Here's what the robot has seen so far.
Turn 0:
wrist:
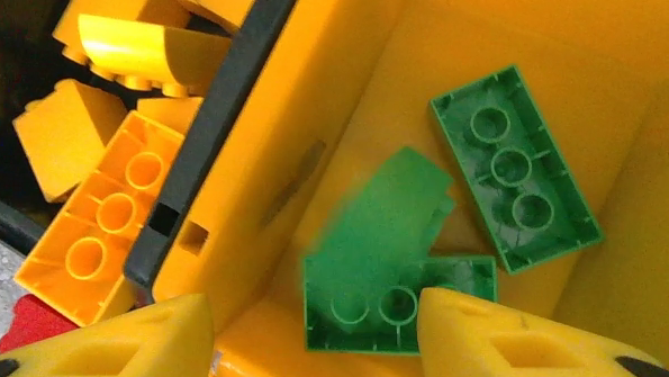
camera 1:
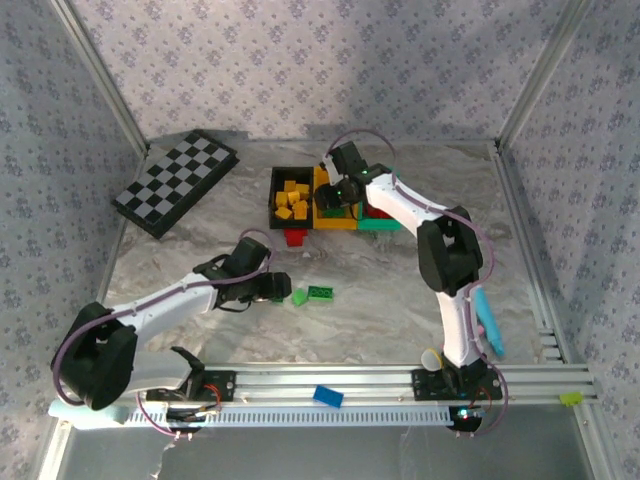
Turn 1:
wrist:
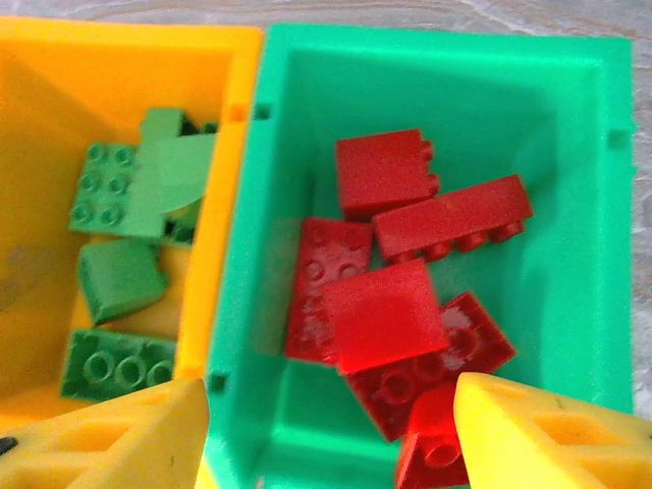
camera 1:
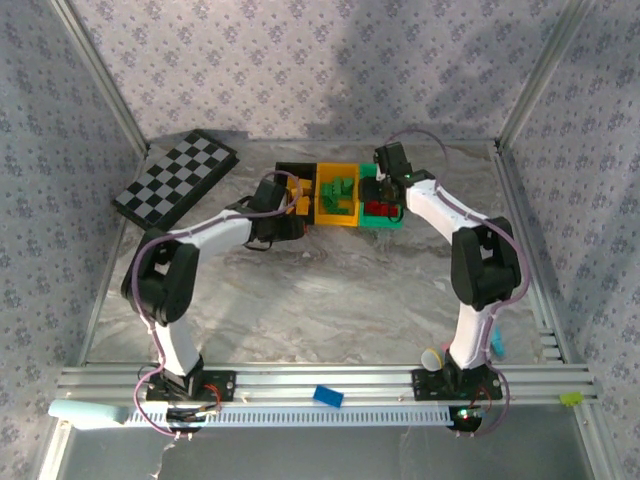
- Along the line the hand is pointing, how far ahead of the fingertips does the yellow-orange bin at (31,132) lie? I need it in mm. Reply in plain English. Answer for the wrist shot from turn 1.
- 121 millimeters from the fingertips.
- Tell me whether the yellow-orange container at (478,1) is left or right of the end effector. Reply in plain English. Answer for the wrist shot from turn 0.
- My answer: right.
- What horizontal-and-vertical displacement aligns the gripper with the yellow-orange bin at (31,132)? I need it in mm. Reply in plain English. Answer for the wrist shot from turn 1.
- Move 140 millimeters to the left and 41 millimeters up to align with the yellow-orange bin at (31,132).
